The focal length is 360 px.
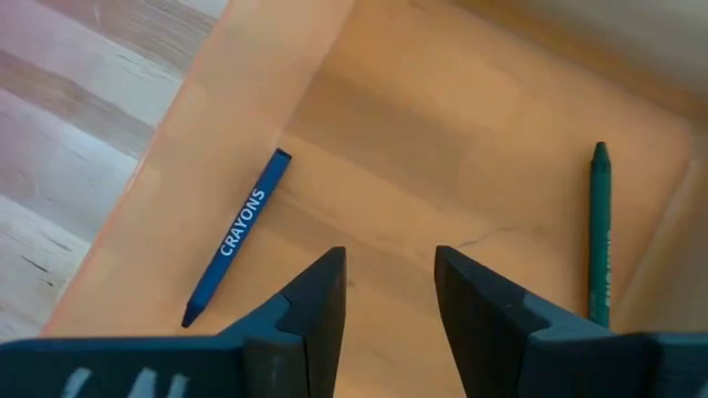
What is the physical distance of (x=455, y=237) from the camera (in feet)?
0.530

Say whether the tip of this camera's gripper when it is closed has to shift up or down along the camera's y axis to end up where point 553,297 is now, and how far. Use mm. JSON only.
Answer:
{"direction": "down", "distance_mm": 25}

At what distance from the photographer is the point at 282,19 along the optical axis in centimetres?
16.8

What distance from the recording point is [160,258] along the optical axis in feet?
0.536

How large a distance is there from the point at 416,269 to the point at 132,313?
0.131m

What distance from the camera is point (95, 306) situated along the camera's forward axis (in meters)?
0.163

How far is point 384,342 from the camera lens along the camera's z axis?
16.0 centimetres

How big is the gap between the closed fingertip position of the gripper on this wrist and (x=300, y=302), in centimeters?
4.4

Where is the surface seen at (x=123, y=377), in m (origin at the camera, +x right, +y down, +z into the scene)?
(-0.025, 0.018, 0.037)

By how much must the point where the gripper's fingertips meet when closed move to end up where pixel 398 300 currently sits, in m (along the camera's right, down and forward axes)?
(0.007, 0.026, 0.051)

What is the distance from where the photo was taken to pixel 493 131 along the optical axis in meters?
0.163

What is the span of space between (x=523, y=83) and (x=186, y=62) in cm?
15.7

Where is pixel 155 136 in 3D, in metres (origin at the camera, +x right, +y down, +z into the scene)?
(-0.095, -0.030, 0.166)

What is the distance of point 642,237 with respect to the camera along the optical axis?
159mm

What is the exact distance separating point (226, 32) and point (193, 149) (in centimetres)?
5.7

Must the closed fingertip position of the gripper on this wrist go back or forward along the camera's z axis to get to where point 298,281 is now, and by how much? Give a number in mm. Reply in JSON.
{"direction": "back", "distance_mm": 28}

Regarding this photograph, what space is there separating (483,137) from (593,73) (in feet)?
0.193

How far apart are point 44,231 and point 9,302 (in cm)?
3.5

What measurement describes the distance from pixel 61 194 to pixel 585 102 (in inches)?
9.68

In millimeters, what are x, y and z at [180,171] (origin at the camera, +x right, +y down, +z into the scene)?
(-83, -13, 165)

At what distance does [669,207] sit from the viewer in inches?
6.27

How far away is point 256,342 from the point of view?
1.49 inches
